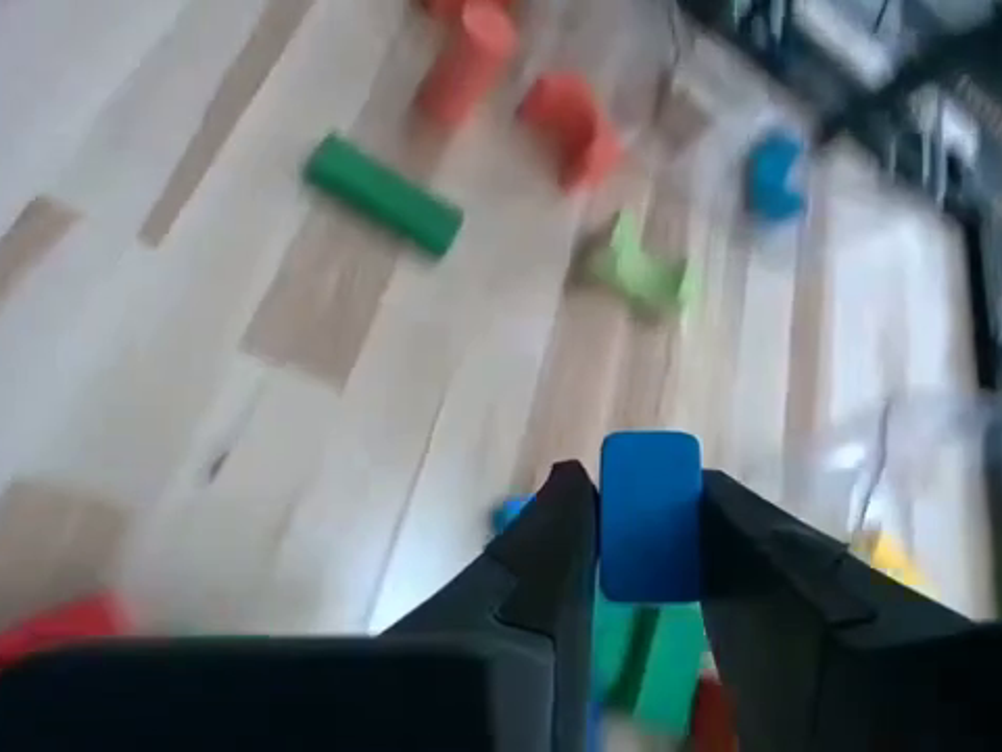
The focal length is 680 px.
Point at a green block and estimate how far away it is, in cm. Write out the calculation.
Pixel: (345, 174)
Opposite edges: (313, 152), (454, 237)
Size in the image = sqrt((454 - 313)^2 + (237 - 152)^2) = 165 px
Real size ≈ 7.4 cm
Depth = focal length * real size / size in the image = 680 * 7.4 / 165 = 30.5 cm
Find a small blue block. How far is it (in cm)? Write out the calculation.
Pixel: (650, 491)
Opposite edges: (651, 433), (651, 602)
Size in the image = 602 - 433 = 169 px
Real size ≈ 2.4 cm
Depth = focal length * real size / size in the image = 680 * 2.4 / 169 = 9.7 cm
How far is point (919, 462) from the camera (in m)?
0.509
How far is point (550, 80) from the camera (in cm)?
38.7
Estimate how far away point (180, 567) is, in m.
0.242
